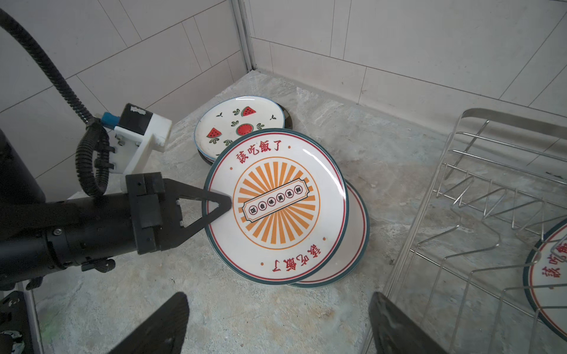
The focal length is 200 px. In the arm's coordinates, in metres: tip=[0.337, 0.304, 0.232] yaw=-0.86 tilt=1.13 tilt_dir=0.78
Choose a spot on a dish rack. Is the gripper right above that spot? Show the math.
Dish rack: pixel (495, 199)
Going straight down, the gripper lands at: (294, 337)
Error right in the picture ≈ 0.333 m
Error up in the picture ≈ 0.165 m
Picture right, in the arm's axes = (cos(yaw), sin(yaw)) = (cos(-0.86), sin(-0.86)) = (0.652, -0.758)
Picture up, in the arm's axes = (-sin(yaw), cos(yaw)) = (0.758, 0.652)
Move = error right × picture right + error up × picture up = 0.333 × (0.652, -0.758) + 0.165 × (0.758, 0.652) = (0.342, -0.145) m
New position = tip + move = (0.337, 0.304) + (0.342, -0.145) = (0.679, 0.159) m
Distance to move = √(0.342² + (-0.145)²) = 0.371 m
Lined up (within 0.02 m)? 0.371 ≥ 0.02, so no
